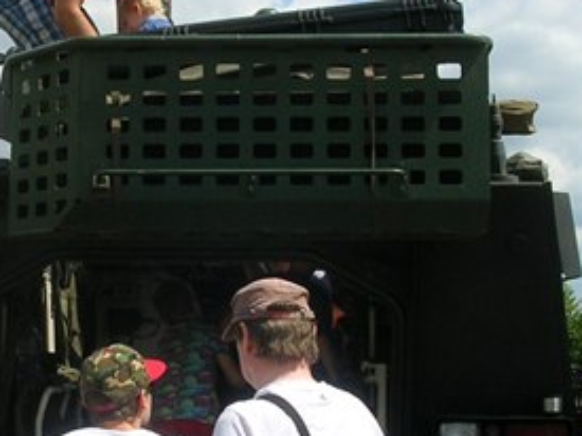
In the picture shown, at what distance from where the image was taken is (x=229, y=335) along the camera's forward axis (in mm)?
3777

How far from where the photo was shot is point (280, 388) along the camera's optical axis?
3594mm

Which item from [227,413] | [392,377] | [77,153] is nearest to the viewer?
[227,413]

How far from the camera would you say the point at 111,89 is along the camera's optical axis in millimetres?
4720

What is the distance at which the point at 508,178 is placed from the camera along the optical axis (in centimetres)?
540

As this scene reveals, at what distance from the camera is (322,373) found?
6019 millimetres

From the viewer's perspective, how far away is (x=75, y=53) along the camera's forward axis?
186 inches

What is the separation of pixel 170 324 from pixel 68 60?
1.91m

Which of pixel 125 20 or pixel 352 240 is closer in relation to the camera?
pixel 352 240

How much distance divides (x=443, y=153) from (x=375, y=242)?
712 mm

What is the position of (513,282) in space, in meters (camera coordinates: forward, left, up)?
(5.39, -0.79, -0.23)

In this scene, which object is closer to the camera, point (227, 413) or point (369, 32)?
point (227, 413)

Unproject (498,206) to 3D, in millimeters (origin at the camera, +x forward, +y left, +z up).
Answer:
(5364, -735, 40)

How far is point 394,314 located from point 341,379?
68 centimetres

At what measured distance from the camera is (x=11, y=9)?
6372 millimetres

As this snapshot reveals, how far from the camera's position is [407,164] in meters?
4.74

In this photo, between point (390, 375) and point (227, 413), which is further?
point (390, 375)

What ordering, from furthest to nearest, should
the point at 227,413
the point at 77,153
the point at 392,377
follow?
the point at 392,377
the point at 77,153
the point at 227,413

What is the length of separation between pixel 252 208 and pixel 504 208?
3.53ft

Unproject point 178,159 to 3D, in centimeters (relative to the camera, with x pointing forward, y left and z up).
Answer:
(474, 36, 19)

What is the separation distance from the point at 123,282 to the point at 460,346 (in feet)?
5.62

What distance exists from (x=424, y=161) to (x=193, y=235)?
31.2 inches

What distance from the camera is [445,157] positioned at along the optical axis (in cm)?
475
